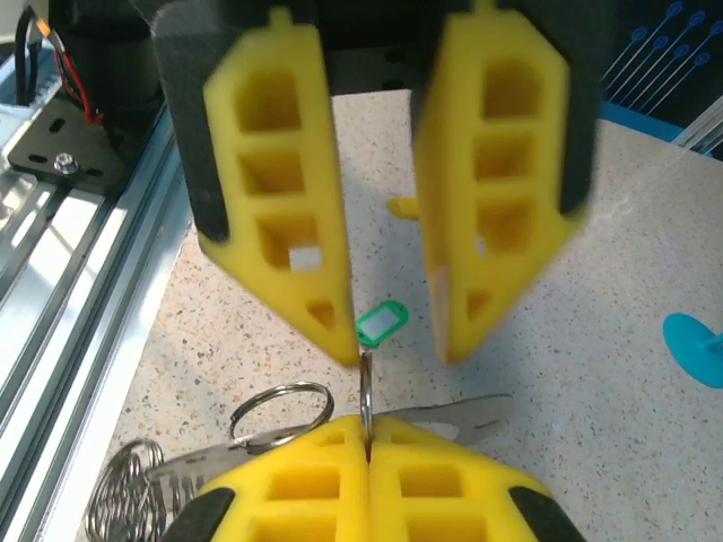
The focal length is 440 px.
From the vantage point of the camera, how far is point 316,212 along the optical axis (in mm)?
77

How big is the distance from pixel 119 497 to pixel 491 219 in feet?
0.738

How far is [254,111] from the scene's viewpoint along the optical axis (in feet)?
0.251

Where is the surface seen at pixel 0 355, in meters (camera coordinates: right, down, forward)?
(-0.192, 0.042, 0.231)

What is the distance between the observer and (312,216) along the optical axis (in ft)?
0.253

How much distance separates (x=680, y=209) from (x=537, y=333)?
0.346 m

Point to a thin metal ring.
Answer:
(365, 384)

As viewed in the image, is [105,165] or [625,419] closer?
[105,165]

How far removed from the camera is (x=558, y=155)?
3.03 inches

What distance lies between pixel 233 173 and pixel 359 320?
9.51 inches

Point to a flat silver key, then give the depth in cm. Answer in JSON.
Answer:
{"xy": [463, 412], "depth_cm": 29.7}

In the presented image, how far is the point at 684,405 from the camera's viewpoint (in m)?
0.365

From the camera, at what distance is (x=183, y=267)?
0.956 ft

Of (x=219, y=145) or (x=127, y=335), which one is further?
(x=127, y=335)

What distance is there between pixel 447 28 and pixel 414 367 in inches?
10.09

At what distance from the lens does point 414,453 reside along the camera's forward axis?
73mm

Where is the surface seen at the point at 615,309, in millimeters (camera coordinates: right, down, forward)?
(232, 32, 404)

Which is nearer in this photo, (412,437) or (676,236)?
(412,437)

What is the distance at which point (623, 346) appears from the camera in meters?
0.381
